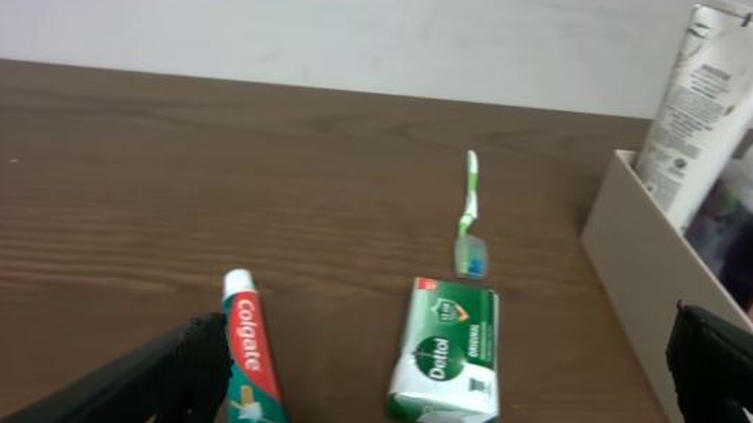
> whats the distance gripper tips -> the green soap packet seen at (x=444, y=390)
That's about 16.0 centimeters.
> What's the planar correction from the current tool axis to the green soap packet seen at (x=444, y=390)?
Move 0.2 centimeters to the right and 13.2 centimeters down.
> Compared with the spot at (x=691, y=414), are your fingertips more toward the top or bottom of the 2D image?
The fingertips are nearer the top of the 2D image than the spot at (x=691, y=414).
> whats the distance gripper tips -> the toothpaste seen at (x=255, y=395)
That's about 18.0 centimeters.
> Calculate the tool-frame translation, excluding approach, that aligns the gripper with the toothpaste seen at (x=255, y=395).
Aligning the claw with the toothpaste seen at (x=255, y=395) in the tool frame takes 9.2 centimeters to the left and 12.9 centimeters down.
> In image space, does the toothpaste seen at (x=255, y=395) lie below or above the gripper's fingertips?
In the picture, the toothpaste seen at (x=255, y=395) is below the gripper's fingertips.
